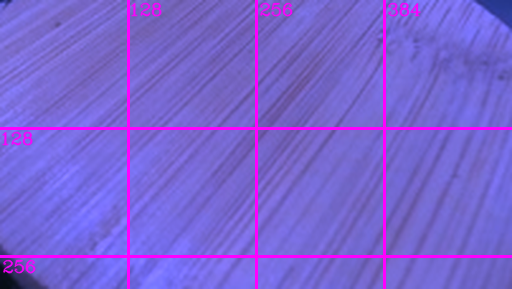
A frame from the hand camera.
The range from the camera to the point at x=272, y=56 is 0.07 m.
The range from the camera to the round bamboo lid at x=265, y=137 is 0.06 m.
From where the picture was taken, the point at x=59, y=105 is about 0.06 m away.
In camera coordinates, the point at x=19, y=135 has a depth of 0.06 m.
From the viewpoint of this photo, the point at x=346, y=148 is 0.06 m away.
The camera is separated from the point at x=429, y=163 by 0.06 m.
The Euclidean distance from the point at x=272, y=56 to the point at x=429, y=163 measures 0.02 m.
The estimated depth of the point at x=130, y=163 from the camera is 0.06 m.
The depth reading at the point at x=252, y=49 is 0.07 m.
